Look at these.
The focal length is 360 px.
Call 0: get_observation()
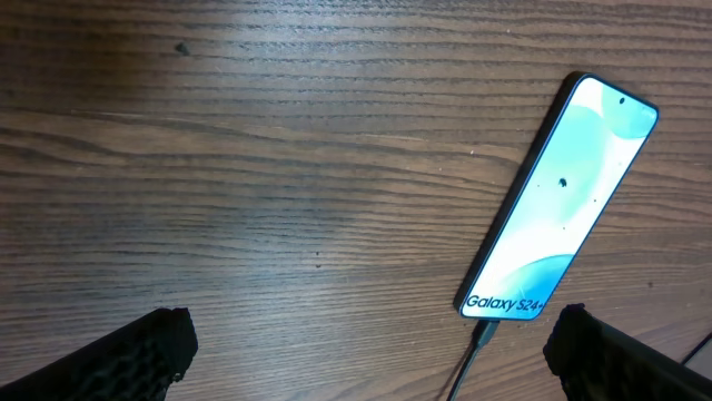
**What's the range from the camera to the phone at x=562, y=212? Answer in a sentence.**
The scene depth at the phone at x=562, y=212 is 21.9 cm.

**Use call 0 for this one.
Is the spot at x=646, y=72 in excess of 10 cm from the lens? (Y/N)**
Y

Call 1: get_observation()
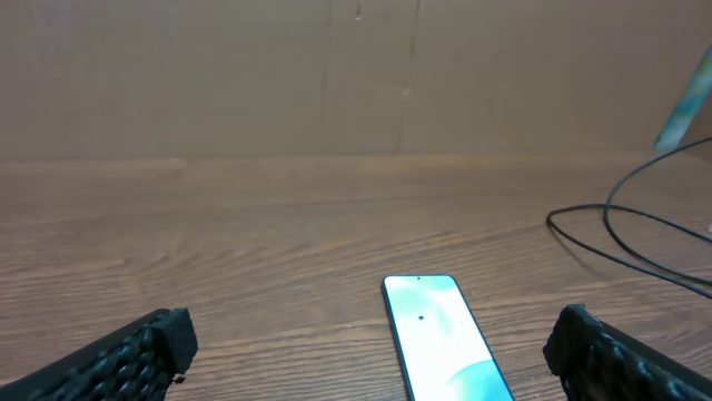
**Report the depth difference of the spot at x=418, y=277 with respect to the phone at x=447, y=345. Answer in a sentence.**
The range offset of the spot at x=418, y=277 beyond the phone at x=447, y=345 is 6.9 cm.

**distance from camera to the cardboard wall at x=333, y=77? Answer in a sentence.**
From the viewpoint of this photo, the cardboard wall at x=333, y=77 is 57.9 cm away.

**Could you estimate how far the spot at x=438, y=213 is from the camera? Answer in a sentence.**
The estimated depth of the spot at x=438, y=213 from the camera is 49.8 cm.

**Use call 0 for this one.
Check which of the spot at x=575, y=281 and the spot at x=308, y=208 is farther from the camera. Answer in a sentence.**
As for the spot at x=575, y=281 and the spot at x=308, y=208, the farther away is the spot at x=575, y=281.

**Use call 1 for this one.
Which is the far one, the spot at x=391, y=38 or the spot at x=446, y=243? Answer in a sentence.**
Of the spot at x=391, y=38 and the spot at x=446, y=243, the more remote from the camera is the spot at x=391, y=38.

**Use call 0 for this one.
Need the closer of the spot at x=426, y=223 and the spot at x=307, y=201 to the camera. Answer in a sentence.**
The spot at x=426, y=223 and the spot at x=307, y=201 differ in depth, and the closer of them is the spot at x=307, y=201.

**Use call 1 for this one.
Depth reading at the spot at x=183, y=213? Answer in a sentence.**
The camera is separated from the spot at x=183, y=213 by 43.6 cm.

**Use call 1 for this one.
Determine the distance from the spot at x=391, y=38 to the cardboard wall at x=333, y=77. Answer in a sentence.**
The Euclidean distance from the spot at x=391, y=38 to the cardboard wall at x=333, y=77 measures 11.1 cm.

